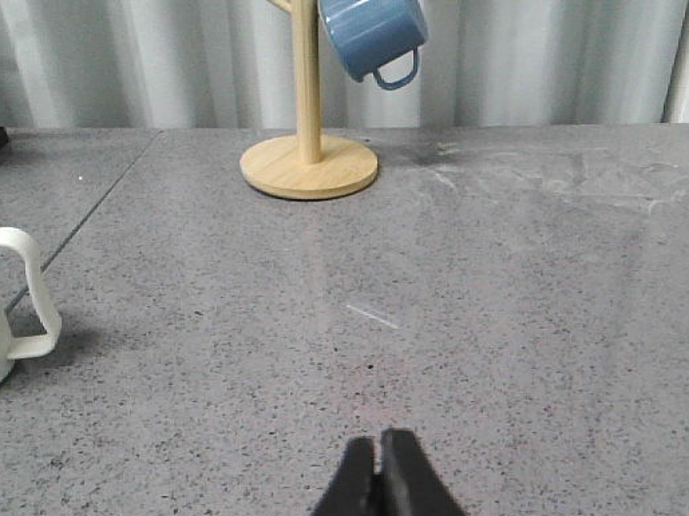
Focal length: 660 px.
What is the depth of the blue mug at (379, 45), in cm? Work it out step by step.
Real size ≈ 7.0 cm
Endpoints: (333, 45), (419, 45)
Size in pixels = 419 − 333 = 86 px
Depth = focal length × real size / size in pixels = 660 × 7.0 / 86 = 53.7 cm
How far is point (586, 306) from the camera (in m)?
0.431
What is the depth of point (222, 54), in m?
0.717
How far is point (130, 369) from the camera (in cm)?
37.8
